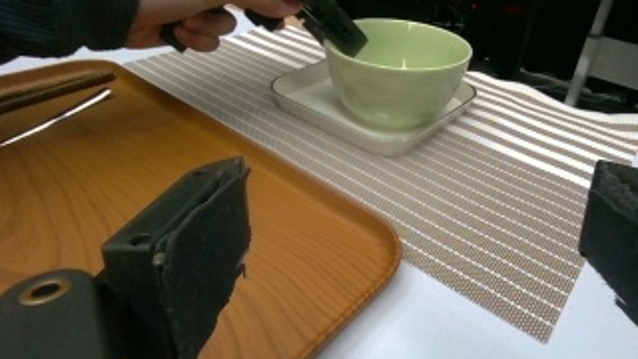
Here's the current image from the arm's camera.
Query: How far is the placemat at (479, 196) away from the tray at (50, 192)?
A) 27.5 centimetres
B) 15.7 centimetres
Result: A
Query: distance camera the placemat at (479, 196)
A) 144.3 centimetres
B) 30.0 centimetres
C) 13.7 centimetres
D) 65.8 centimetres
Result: B
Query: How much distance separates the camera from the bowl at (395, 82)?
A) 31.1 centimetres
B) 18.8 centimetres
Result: A
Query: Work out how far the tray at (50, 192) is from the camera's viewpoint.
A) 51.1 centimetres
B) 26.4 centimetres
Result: B
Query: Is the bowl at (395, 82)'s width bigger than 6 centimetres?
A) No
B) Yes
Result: B
